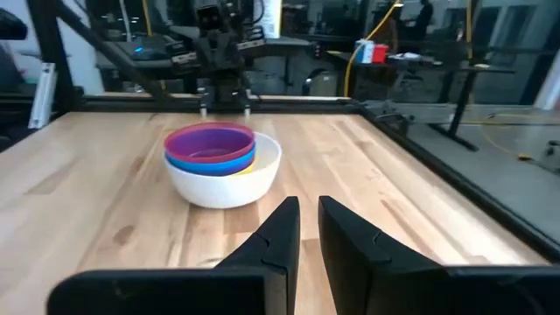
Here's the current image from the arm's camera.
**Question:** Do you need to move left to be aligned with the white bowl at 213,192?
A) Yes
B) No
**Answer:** A

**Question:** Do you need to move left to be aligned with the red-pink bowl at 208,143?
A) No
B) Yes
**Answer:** B

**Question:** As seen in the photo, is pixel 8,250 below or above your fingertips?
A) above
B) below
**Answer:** B

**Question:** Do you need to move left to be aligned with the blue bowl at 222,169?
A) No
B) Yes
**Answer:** B

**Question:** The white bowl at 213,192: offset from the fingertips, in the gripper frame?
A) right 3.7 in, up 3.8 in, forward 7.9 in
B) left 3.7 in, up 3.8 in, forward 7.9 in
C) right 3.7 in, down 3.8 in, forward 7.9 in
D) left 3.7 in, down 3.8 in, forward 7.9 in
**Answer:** D

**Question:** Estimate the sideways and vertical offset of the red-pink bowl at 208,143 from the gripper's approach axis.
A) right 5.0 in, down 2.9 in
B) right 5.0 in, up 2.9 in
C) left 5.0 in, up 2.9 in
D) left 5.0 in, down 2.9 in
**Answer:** D

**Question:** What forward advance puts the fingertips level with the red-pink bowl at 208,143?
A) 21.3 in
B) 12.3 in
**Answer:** B

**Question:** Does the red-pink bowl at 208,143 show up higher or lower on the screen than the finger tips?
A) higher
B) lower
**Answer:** A

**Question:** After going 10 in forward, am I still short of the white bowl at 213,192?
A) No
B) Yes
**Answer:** A

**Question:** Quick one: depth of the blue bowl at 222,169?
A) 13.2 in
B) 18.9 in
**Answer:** A

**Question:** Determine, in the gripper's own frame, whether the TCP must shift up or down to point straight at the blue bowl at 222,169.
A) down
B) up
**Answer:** A

